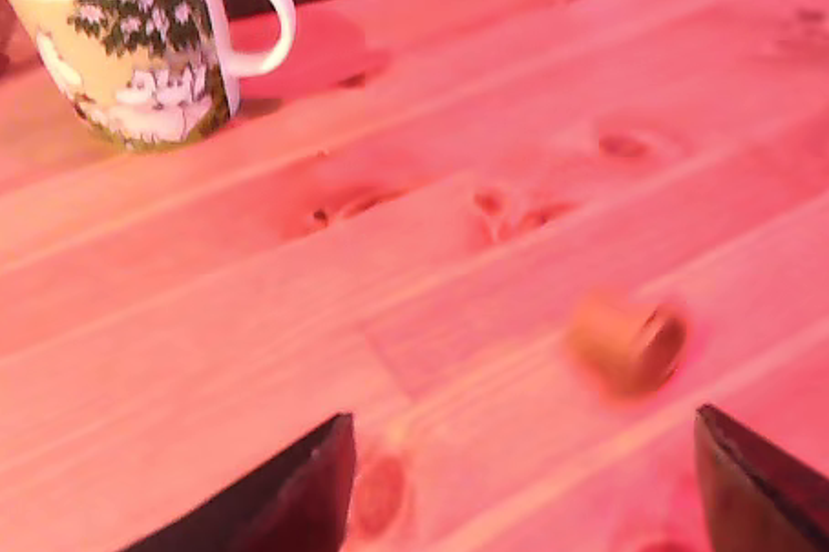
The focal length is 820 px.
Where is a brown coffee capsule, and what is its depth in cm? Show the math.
Pixel: (629, 340)
Endpoints: (568, 338), (680, 357)
Apparent size = √((680 - 568)² + (357 - 338)²) = 114 px
Actual size ≈ 3.8 cm
Distance = focal length × actual size / apparent size = 820 × 3.8 / 114 = 27.3 cm
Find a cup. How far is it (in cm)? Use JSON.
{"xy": [126, 22], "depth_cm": 31.6}
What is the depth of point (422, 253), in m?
0.317
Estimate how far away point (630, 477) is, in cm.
24.8
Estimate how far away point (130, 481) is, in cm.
25.2
